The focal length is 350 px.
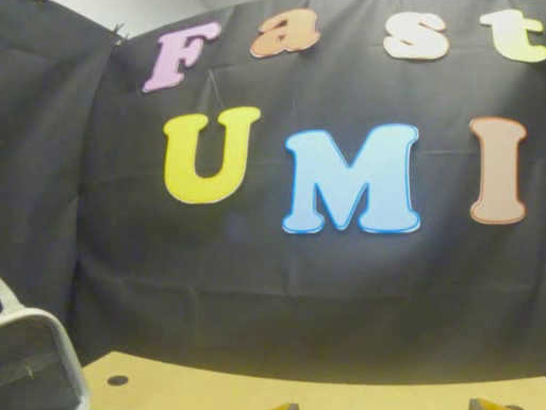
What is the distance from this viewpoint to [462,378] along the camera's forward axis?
593 millimetres

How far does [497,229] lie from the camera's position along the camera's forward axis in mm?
628

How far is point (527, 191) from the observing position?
2.004 ft

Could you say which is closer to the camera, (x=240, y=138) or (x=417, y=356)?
(x=417, y=356)

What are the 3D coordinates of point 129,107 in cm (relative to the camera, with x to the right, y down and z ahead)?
(-57.3, -43.0, 117.3)

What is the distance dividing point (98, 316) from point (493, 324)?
1222 millimetres

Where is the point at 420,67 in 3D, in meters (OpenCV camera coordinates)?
(0.344, -0.423, 0.763)

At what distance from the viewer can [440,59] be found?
745 mm

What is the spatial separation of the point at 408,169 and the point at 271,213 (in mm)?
351

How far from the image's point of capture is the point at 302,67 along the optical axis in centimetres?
90.8

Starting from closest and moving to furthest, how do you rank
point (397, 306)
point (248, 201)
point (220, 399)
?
point (220, 399), point (397, 306), point (248, 201)

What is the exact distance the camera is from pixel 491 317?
0.596 meters

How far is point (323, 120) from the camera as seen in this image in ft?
2.775

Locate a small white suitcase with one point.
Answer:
[10,390]

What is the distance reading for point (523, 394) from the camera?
0.409 metres

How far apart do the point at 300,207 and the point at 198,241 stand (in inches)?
12.22

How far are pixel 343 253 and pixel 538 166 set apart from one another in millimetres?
526

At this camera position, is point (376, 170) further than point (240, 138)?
No
